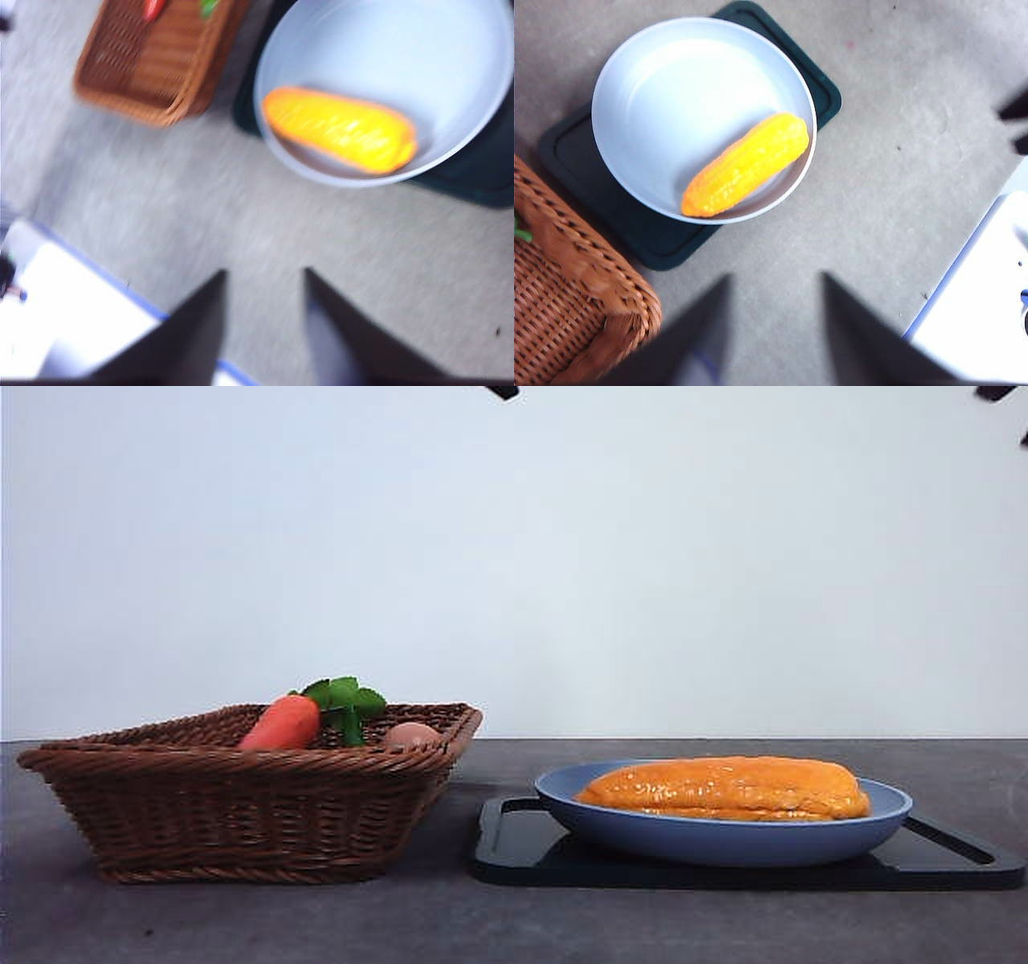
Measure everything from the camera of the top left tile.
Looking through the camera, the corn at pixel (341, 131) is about 27 centimetres away.
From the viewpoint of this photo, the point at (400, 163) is 26 centimetres away.
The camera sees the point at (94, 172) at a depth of 47 centimetres.
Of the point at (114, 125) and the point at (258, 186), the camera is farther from the point at (114, 125).
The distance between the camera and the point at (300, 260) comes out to 31 centimetres.
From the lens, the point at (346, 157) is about 28 centimetres away.
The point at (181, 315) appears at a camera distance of 9 centimetres.
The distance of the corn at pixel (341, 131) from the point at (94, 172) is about 34 centimetres.
